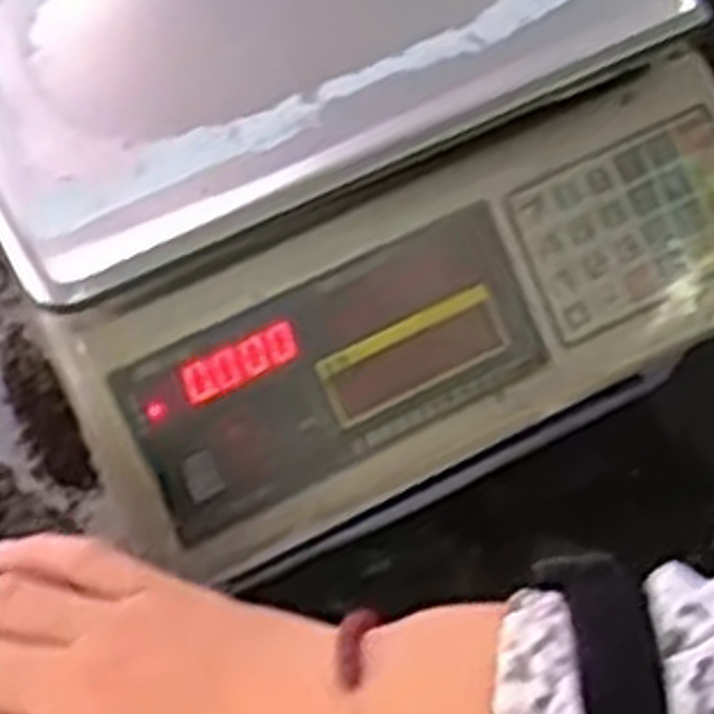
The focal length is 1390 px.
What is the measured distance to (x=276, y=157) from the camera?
0.59 m

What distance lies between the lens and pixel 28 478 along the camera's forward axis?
0.65 meters

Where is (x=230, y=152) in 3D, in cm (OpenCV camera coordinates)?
(-5.4, -8.7, 58.6)

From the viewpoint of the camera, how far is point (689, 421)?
87.0 cm

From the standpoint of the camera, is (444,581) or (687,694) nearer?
(687,694)

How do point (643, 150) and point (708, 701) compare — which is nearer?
point (708, 701)

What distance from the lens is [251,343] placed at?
59.8 cm

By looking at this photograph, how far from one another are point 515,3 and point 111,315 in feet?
0.74

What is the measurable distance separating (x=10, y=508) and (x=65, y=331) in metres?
0.15

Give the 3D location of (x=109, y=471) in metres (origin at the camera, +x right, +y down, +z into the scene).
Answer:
(-0.104, 0.048, 0.583)

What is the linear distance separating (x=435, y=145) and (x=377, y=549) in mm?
259

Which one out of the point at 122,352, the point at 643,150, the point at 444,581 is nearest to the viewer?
the point at 122,352

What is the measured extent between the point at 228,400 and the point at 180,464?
0.113 feet

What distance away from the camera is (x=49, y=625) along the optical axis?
1.243 ft

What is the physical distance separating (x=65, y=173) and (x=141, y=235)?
0.04 meters

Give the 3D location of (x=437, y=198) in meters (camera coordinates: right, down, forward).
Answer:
(0.035, -0.070, 0.615)

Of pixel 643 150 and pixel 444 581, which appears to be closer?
pixel 643 150

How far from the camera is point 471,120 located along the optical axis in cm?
61.2

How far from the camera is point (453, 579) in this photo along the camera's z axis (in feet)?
2.49

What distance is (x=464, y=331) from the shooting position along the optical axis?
0.63 meters

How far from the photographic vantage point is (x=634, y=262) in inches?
25.46

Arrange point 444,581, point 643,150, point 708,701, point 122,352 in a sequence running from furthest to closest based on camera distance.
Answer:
1. point 444,581
2. point 643,150
3. point 122,352
4. point 708,701
